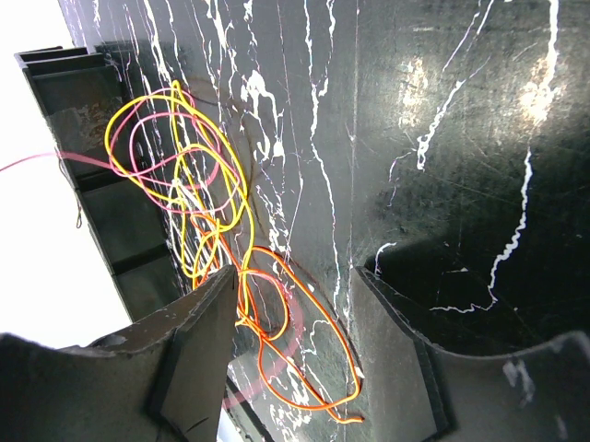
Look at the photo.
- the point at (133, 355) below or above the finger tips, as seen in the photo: below
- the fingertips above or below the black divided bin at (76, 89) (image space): below
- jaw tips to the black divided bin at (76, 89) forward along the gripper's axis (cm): 25
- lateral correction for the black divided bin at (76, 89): left
